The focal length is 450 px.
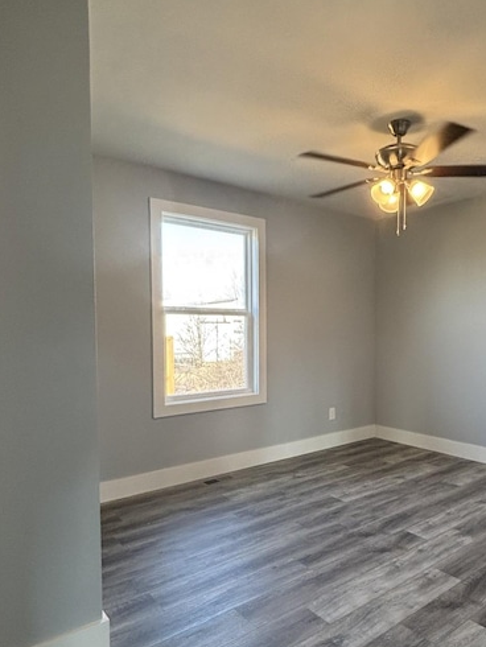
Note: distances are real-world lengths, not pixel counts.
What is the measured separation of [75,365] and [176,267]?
7.12 feet

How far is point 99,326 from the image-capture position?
3.43 meters

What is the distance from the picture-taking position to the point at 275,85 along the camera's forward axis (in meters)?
2.38

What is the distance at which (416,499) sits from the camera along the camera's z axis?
3115mm

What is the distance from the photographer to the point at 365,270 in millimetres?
4953

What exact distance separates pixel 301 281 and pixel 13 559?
339 cm

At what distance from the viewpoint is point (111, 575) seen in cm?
236

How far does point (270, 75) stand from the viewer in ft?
7.53

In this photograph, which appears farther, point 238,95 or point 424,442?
point 424,442

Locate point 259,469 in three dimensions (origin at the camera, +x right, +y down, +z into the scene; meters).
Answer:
(0.17, 1.33, 4.01)

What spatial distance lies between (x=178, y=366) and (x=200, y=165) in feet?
5.23

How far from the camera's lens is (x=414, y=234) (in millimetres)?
4625

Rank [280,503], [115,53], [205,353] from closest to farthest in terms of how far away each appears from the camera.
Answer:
1. [115,53]
2. [280,503]
3. [205,353]

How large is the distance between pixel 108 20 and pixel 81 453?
173cm

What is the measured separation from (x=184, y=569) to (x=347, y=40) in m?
2.67

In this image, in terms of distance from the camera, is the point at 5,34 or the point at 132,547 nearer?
the point at 5,34

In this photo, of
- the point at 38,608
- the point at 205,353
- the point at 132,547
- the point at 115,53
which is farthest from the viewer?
the point at 205,353

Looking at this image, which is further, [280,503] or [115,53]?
[280,503]

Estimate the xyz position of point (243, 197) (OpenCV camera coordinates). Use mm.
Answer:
(39, -1103, 4083)

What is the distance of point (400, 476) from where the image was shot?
3655 mm

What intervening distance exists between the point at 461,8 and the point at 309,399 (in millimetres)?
3440

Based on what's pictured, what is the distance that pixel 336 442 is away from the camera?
15.4 feet

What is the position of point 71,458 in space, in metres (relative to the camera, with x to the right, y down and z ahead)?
(-0.61, 0.50, 1.72)
